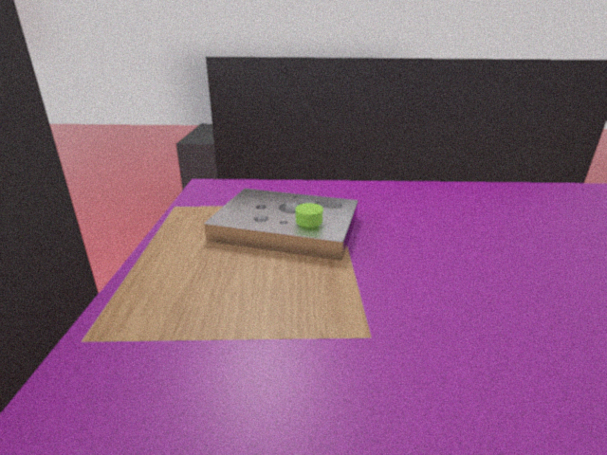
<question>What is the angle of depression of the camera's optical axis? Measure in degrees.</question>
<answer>27</answer>
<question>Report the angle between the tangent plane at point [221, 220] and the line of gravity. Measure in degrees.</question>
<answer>89</answer>
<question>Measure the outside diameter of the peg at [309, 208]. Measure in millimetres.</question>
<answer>42</answer>
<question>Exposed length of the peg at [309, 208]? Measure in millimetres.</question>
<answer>20</answer>
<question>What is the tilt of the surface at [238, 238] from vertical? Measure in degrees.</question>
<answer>0</answer>
